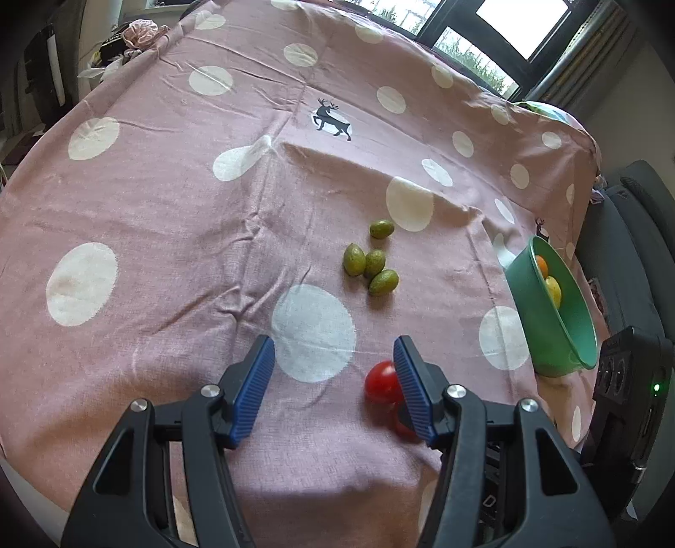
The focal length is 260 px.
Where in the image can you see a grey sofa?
(632, 236)

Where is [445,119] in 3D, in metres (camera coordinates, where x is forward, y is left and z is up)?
(0.469, -0.241, 0.352)

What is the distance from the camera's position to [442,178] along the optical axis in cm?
39.3

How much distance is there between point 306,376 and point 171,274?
0.114 meters

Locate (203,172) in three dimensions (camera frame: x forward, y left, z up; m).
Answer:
(0.207, 0.128, 0.098)

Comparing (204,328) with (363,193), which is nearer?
(204,328)

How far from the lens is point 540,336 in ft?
0.693

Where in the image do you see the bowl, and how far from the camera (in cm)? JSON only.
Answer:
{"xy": [548, 337], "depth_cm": 20.2}

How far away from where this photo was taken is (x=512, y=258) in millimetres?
346

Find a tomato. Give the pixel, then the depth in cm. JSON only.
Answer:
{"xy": [378, 382], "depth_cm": 15.0}

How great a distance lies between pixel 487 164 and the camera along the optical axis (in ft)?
1.668

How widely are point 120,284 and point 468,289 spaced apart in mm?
313

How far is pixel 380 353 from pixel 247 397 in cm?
12.4

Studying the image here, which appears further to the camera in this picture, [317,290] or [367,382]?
[317,290]

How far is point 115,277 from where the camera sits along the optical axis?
13.0 cm

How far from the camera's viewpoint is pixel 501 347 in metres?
0.214

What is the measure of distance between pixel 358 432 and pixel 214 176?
0.793ft

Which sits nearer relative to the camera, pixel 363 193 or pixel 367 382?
pixel 367 382

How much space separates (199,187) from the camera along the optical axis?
197mm

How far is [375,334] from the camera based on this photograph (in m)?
0.193
